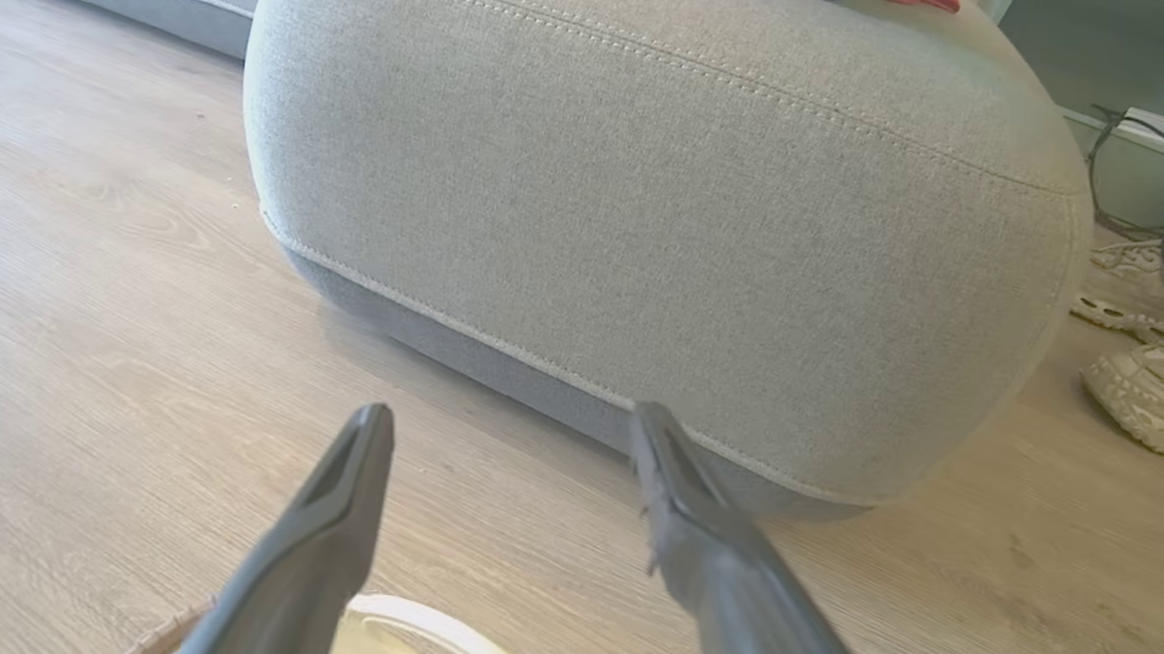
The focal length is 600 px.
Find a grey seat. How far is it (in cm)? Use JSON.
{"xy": [671, 171], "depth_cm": 33.4}
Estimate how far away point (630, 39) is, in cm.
32.8
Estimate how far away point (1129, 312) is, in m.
0.899
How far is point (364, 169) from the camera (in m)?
0.424
